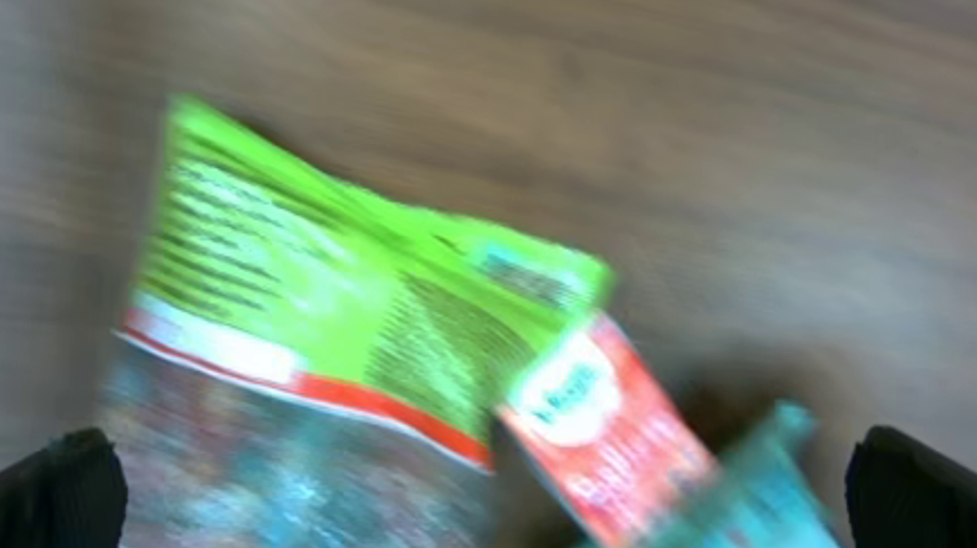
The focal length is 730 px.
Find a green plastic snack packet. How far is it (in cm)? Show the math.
Pixel: (340, 320)
Endpoints: (125, 345), (488, 488)
Size in pixels = sqrt((488 - 125)**2 + (488 - 345)**2) = 390 px
Actual size ~ 11.8 cm
Depth = focal length * actual size / size in pixels = 730 * 11.8 / 390 = 22.1 cm
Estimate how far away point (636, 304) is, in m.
0.281
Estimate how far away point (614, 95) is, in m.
0.275
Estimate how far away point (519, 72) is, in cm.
26.5
